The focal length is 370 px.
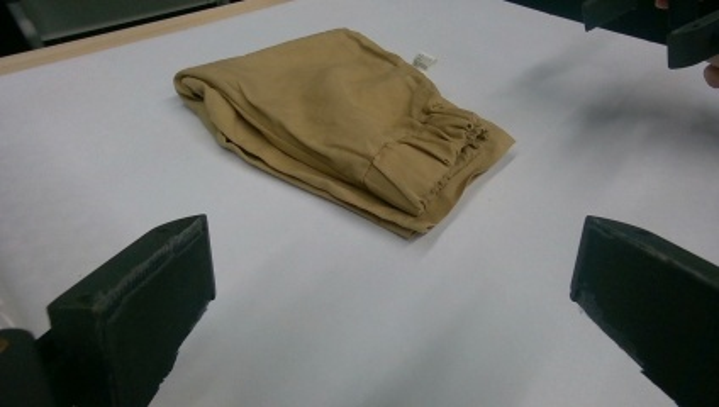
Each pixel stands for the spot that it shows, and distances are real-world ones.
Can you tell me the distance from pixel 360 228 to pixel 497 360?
100 millimetres

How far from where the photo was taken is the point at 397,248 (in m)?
0.211

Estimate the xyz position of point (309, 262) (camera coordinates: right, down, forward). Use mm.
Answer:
(-27, 32, 201)

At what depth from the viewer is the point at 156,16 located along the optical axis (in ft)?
5.072

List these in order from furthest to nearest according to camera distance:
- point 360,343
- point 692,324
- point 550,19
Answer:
point 550,19, point 360,343, point 692,324

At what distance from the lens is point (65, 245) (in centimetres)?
20.0

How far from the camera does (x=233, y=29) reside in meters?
0.408

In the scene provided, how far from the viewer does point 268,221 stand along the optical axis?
22.0 centimetres

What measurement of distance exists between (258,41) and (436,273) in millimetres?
321

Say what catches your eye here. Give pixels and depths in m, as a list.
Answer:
- garment [339,119]: 0.237 m

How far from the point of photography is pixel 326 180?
228 millimetres

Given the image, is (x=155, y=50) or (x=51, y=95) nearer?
(x=51, y=95)

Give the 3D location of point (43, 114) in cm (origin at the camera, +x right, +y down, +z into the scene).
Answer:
(-24.3, -6.9, 28.1)

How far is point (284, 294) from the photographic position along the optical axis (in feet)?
0.612

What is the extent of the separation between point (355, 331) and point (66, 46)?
460 millimetres

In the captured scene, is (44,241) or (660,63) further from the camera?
(660,63)

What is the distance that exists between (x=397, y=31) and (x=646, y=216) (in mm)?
318

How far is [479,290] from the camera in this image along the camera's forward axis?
0.195 metres
